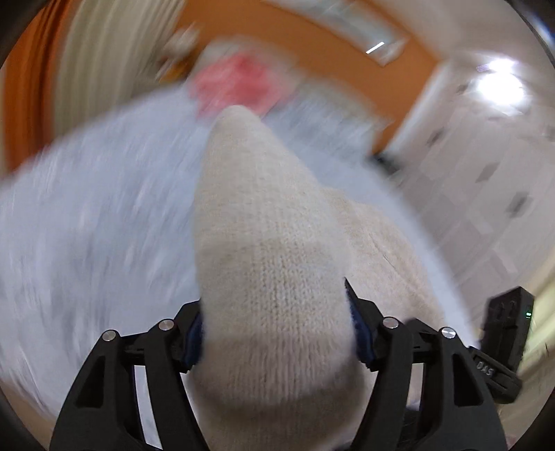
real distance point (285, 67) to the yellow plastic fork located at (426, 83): can't see any yellow plastic fork
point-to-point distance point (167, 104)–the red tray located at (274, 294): can't see any red tray
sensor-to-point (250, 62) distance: 49.7 inches
